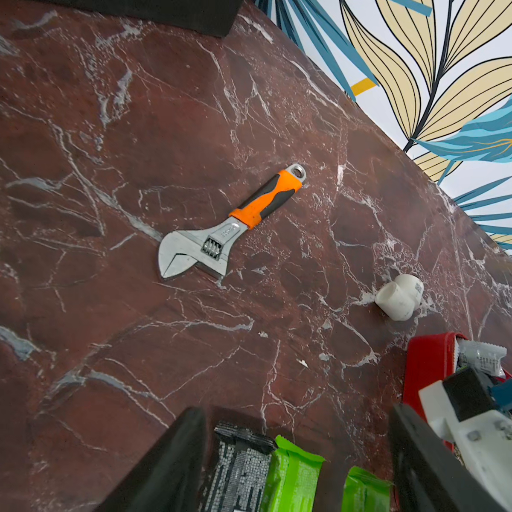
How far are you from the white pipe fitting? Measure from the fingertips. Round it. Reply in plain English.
Distance from the fingertips to the white pipe fitting: 28 centimetres.
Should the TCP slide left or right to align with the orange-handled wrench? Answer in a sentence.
In this image, the orange-handled wrench sits on the gripper's left.
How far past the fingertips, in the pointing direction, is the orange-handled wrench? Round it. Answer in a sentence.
The gripper's remaining advance to be level with the orange-handled wrench is 18 centimetres.
